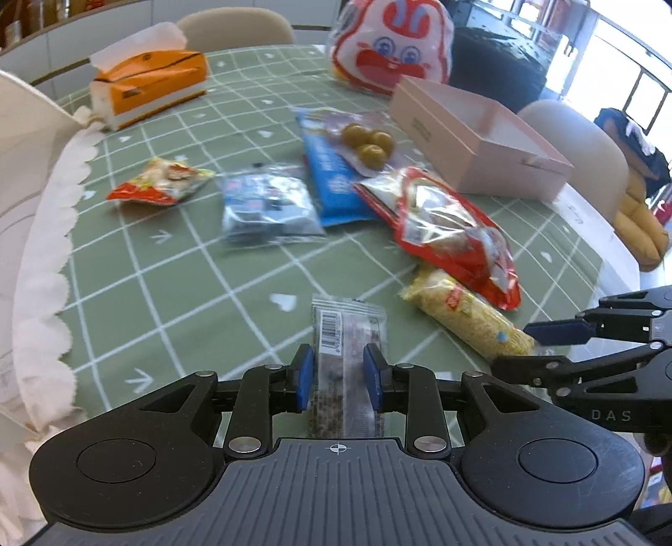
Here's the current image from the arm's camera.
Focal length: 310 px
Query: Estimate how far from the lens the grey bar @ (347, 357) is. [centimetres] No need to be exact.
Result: 15 centimetres
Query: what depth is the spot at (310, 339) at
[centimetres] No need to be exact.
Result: 18 centimetres
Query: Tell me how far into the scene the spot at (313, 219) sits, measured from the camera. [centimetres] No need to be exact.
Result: 23 centimetres
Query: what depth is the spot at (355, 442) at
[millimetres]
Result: 62 millimetres
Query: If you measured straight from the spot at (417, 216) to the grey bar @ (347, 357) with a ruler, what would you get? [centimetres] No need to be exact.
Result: 12 centimetres
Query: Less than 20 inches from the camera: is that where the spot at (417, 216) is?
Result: Yep
